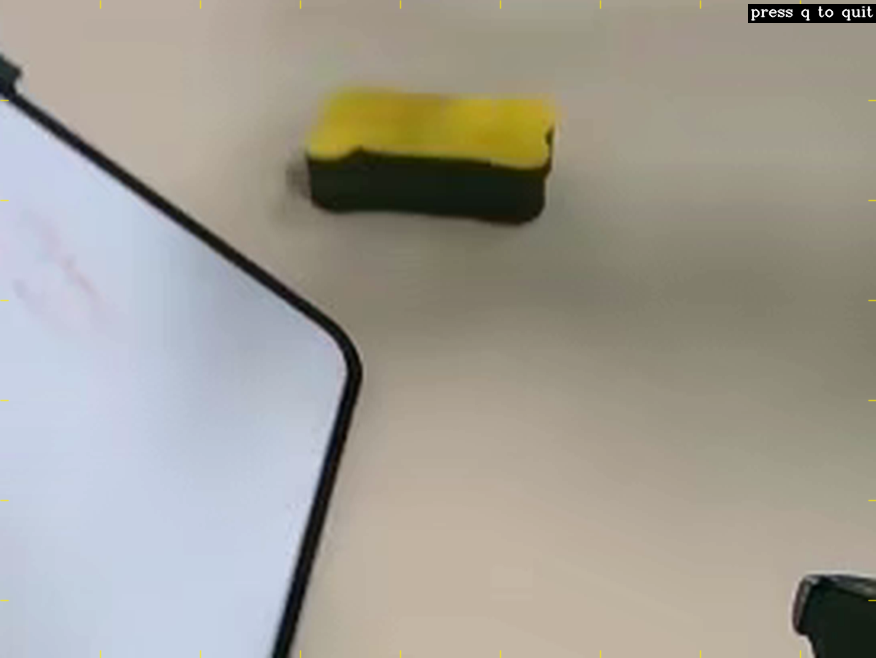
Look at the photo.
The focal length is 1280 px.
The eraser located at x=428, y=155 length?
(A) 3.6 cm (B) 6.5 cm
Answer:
B
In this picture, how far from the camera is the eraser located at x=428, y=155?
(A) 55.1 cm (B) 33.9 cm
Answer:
B
